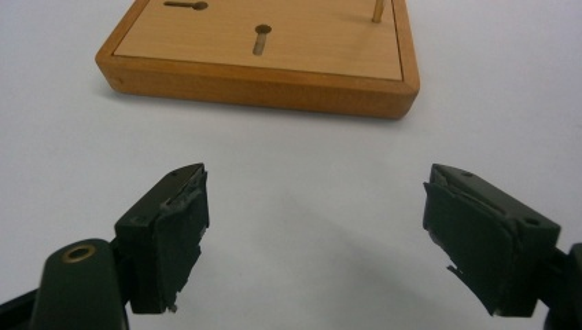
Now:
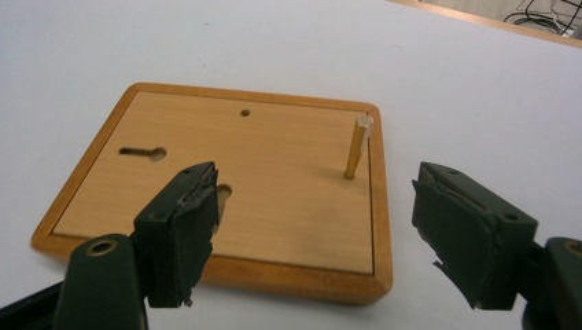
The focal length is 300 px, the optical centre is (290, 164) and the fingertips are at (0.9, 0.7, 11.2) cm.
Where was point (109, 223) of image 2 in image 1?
[162, 48]
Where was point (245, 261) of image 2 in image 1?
[288, 71]
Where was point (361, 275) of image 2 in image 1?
[392, 81]
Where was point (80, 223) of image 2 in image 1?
[137, 48]
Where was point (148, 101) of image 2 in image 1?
out of view
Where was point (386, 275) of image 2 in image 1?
[414, 81]
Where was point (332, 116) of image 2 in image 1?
out of view
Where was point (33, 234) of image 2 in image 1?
[97, 54]
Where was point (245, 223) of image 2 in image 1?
[284, 49]
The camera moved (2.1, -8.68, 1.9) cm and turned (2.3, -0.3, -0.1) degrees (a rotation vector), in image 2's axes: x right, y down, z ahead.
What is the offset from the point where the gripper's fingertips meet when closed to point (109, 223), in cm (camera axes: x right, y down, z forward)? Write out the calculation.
Same point in image 1: (162, 48)
Lens distortion: small
Without the rotation = (162, 48) rotated by (-2.3, 0.3, 0.1) degrees = (166, 62)
Disparity in y = 62 - 223 = -161 px
Pixels from centre = 62 - 164 = -102 px
Depth = (focal length * move down - pixels from centre * move ahead) / disparity = (300 * (-8.68) - (-102) * 1.9) / (-161) = (-2604 - (-193.8)) / (-161) = -2410.2 / (-161) = 15.0 cm
Right of the camera: about -9.2 cm
Down from the camera: about 3.0 cm
From the fingertips = (right, down, depth) - fingertips = (-9.2, 3.0, 15.0) - (0.9, 0.7, 11.2) = (-10.1, 2.3, 3.8) cm
Between the fingers? no
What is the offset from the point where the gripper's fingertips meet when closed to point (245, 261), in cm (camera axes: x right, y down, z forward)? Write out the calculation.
Same point in image 1: (288, 71)
Lens distortion: small
Without the rotation = (288, 71) rotated by (-2.3, 0.3, 0.1) degrees = (290, 84)
Disparity in y = 84 - 261 = -177 px
Pixels from centre = 84 - 164 = -80 px
Depth = (focal length * move down - pixels from centre * move ahead) / disparity = (300 * (-8.68) - (-80) * 1.9) / (-177) = (-2604 - (-152)) / (-177) = -2452 / (-177) = 13.9 cm
Right of the camera = (x - centre x) * depth / focal length = (245 - 290) * 13.9 / 300 = -2.1 cm
Down from the camera = (y - centre y) * depth / focal length = (261 - 164) * 13.9 / 300 = 4.5 cm
From the fingertips = (right, down, depth) - fingertips = (-2.1, 4.5, 13.9) - (0.9, 0.7, 11.2) = (-3.0, 3.8, 2.7) cm
Between the fingers? no
